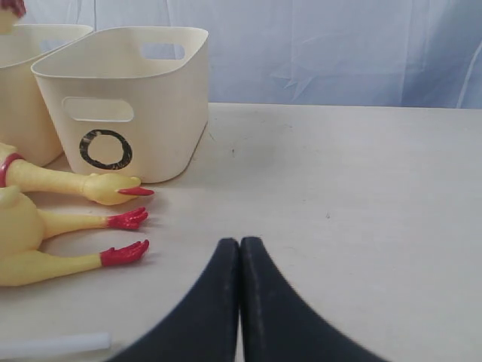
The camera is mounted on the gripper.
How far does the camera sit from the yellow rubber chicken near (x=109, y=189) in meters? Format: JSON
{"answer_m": 0.418}
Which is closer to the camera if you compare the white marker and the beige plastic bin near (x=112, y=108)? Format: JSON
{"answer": "white marker"}
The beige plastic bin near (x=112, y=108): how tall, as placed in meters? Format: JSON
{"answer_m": 0.146}
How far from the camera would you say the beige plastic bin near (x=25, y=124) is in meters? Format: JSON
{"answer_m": 0.470}
